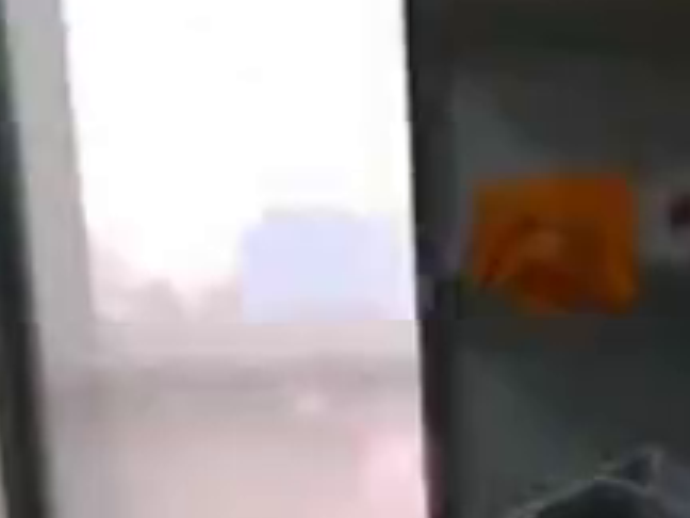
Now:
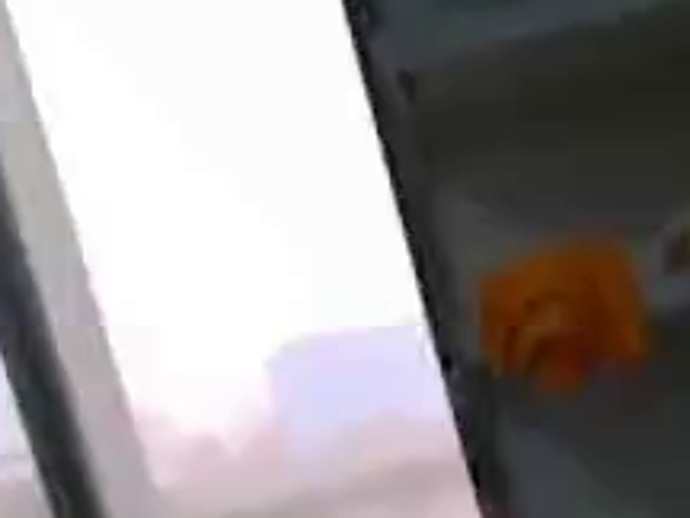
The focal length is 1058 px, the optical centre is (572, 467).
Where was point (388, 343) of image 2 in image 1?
[366, 232]
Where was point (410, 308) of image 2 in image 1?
[398, 202]
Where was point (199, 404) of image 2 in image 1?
[159, 247]
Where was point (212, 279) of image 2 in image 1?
[202, 120]
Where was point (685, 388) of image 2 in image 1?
[658, 348]
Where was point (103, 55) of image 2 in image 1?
out of view
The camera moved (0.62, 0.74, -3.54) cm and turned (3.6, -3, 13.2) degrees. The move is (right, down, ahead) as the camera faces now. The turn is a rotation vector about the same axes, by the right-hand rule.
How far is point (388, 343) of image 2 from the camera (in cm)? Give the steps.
In image 1: (366, 232)
Lens distortion: small
With the camera's turn undone = (366, 232) rotated by (-3.6, 3, -13.2) degrees = (385, 348)
Disparity in y = 348 - 343 = 5 px, too small to triangulate
Depth ≈ 173.8 cm
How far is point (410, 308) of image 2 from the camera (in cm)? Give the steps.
In image 1: (398, 202)
Lens distortion: small
With the camera's turn undone = (398, 202) rotated by (-3.6, 3, -13.2) degrees = (409, 312)
Disparity in y = 312 - 308 = 4 px, too small to triangulate
Depth ≈ 172.8 cm
